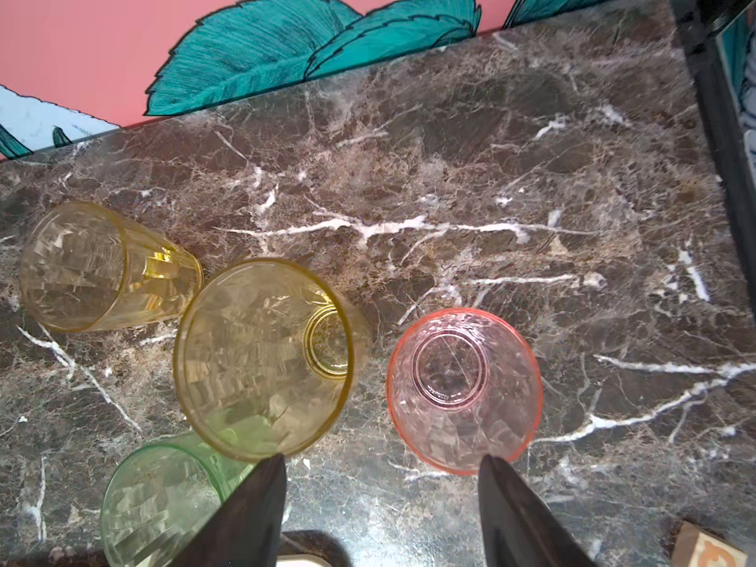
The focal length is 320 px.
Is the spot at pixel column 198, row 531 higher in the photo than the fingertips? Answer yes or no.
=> no
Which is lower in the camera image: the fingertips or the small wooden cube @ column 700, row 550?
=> the small wooden cube @ column 700, row 550
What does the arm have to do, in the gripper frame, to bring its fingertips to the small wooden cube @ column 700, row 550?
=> 21.8 cm to the right / 15.5 cm down / 5.9 cm forward
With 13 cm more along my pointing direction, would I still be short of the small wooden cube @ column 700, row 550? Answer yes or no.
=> no
